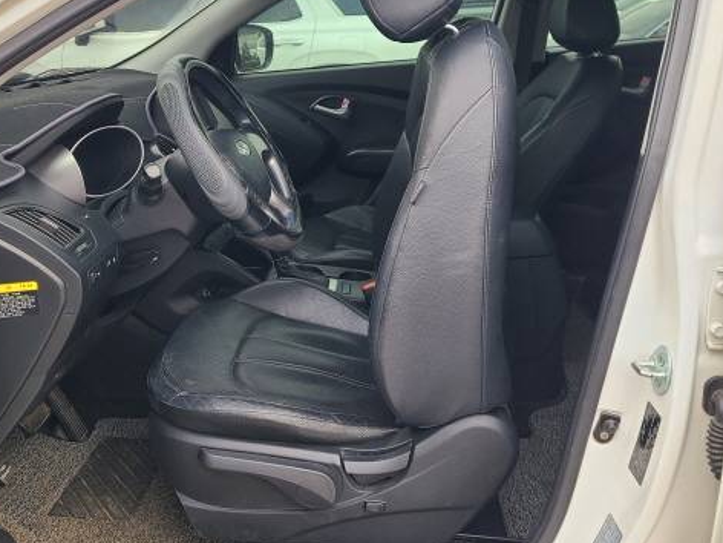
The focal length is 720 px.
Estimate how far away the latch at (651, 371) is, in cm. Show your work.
Opposite edges: (641, 357), (662, 394)
Actual size ~ 5.2 cm
Size in the image = sqrt((662 - 641)**2 + (394 - 357)**2) = 43 px
Distance = focal length * actual size / size in the image = 720 * 5.2 / 43 = 87.1 cm
